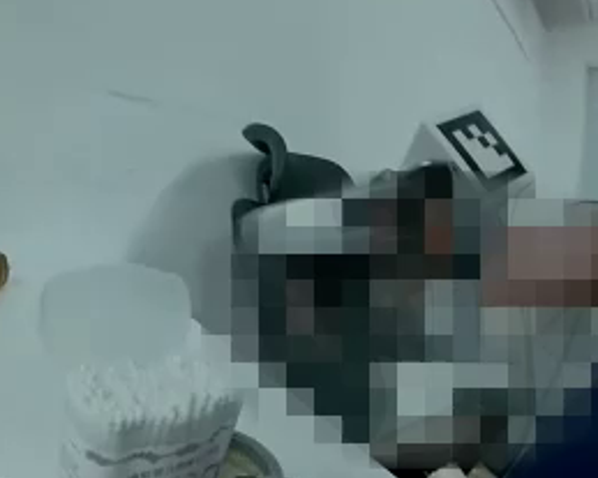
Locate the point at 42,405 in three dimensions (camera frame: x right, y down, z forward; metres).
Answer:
(-0.156, 0.106, 0.163)

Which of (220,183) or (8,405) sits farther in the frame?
(220,183)

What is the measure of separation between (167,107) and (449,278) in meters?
0.58

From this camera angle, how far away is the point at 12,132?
43.0 cm

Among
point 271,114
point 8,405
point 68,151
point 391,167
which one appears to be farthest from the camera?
point 391,167

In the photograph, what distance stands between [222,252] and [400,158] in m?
0.70

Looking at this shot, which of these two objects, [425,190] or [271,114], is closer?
[425,190]

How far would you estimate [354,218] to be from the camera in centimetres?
21.8

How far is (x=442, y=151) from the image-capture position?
0.754 ft

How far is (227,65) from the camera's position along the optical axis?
706mm

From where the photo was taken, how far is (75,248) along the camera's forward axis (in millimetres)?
528

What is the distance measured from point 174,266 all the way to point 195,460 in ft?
2.00

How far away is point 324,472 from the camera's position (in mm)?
204

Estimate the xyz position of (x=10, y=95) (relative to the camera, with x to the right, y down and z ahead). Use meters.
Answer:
(-0.418, -0.260, 0.421)

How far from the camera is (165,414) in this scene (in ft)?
0.32

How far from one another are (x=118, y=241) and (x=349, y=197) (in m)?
0.51

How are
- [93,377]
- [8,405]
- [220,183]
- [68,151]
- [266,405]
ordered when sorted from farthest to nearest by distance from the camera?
[220,183] > [68,151] > [266,405] > [8,405] > [93,377]

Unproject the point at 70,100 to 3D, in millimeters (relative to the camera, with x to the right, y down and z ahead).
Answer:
(-350, -254, 495)

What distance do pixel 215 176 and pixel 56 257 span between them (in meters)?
0.36

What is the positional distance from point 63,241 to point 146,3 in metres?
0.47

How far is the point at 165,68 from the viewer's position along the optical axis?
612 millimetres

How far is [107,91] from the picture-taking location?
0.54 m

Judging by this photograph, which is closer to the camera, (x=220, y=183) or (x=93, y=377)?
(x=93, y=377)
